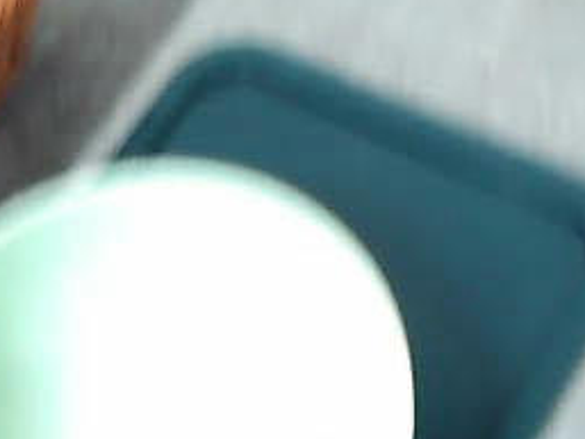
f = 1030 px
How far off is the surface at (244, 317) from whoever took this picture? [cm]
27.4
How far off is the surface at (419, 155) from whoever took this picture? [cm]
32.6
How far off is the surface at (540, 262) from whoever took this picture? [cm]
30.4
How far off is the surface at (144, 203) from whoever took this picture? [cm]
26.2
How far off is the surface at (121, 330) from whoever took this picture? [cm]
28.0
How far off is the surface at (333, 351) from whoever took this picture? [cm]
25.7
